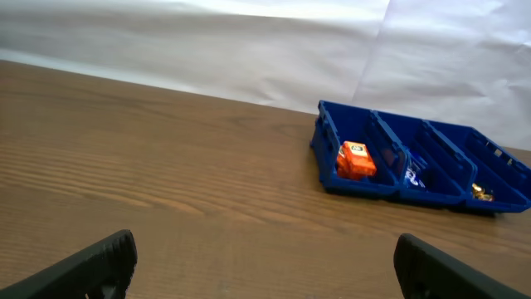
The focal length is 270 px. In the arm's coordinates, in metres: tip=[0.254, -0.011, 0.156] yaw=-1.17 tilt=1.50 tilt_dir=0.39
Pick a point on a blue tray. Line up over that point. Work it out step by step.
Blue tray: pixel (465, 159)
Spot straight below the gripper: below the image
Error right in the image ~ 0.292 m
Error up in the image ~ 0.272 m
Image right, in the arm's axes = (cos(yaw), sin(yaw)) = (cos(-1.17), sin(-1.17)) = (0.390, -0.921)
Image up, in the arm's axes = (-sin(yaw), cos(yaw)) = (0.921, 0.390)
Move = error right * image right + error up * image up = 0.292 * (0.390, -0.921) + 0.272 * (0.921, 0.390) = (0.364, -0.163) m
New position = tip + move = (0.254, -0.011) + (0.364, -0.163) = (0.618, -0.174) m
Distance to move = sqrt(0.364**2 + (-0.163)**2) = 0.399 m
Lined up before the move (within 0.02 m)? 0.399 >= 0.02, so no
